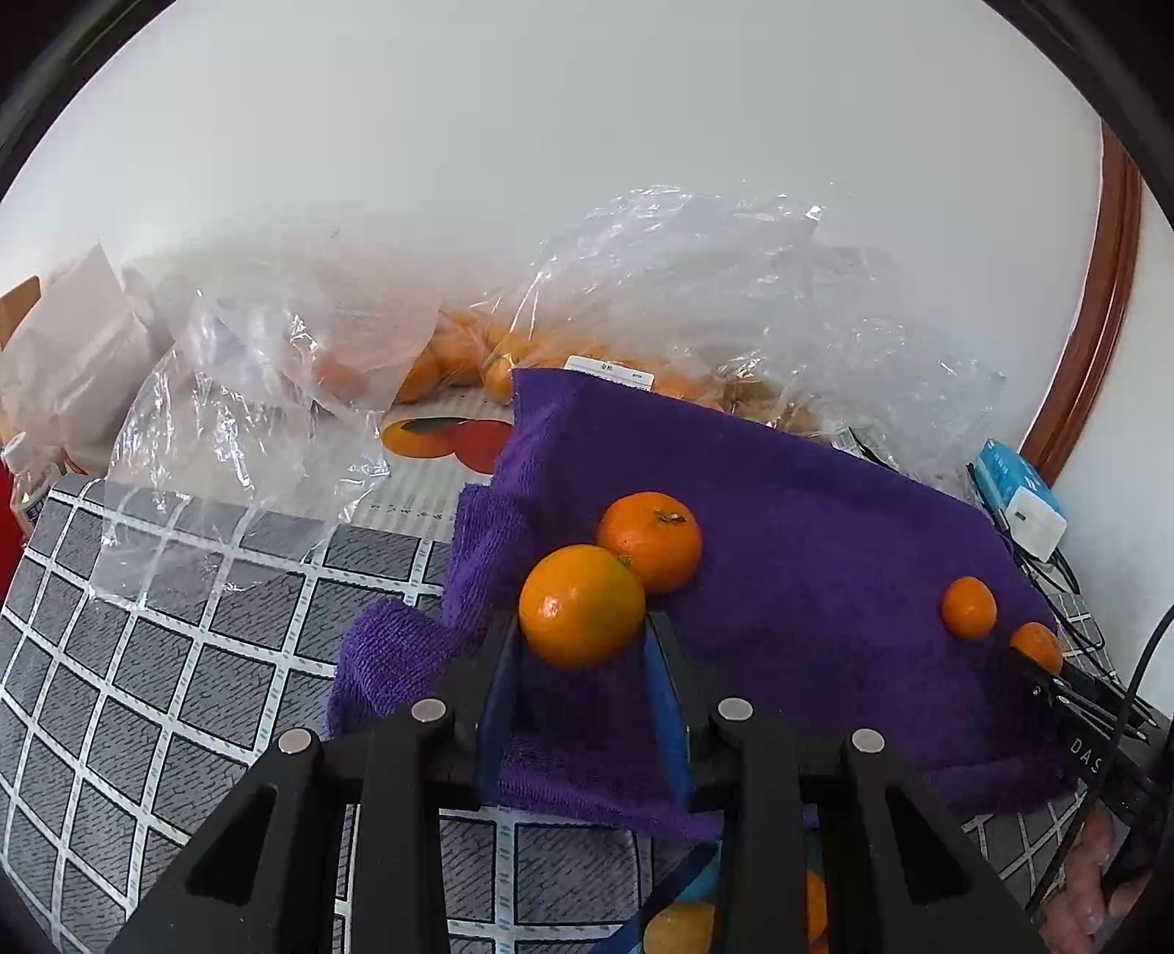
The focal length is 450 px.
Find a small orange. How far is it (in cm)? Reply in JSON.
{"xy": [580, 607], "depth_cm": 10.6}
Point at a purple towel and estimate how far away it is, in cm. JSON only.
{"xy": [829, 564], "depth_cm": 21.6}
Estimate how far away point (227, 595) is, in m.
0.14
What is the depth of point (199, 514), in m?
0.15
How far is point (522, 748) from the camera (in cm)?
10.7
